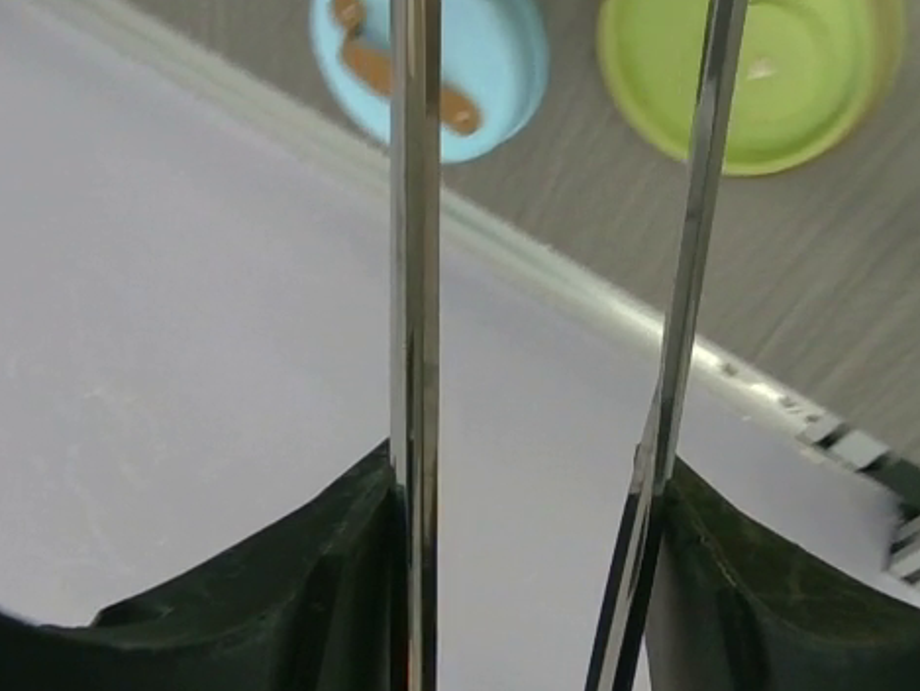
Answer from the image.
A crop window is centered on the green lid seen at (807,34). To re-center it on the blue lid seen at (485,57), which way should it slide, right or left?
Left.
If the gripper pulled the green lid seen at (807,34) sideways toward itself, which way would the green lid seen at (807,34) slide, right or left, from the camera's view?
Left.
